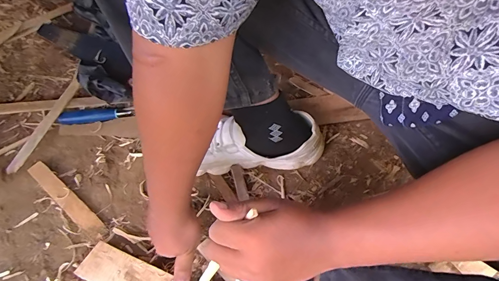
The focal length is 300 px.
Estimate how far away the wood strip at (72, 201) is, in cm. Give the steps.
Opposite edges: (32, 166), (102, 236)
Real size ≈ 17.2 cm
Apparent size = sqrt((102 - 32)^2 + (236 - 166)^2) = 99 px
Distance = focal length * real size / apparent size = 300 * 17.2 / 99 = 52.1 cm
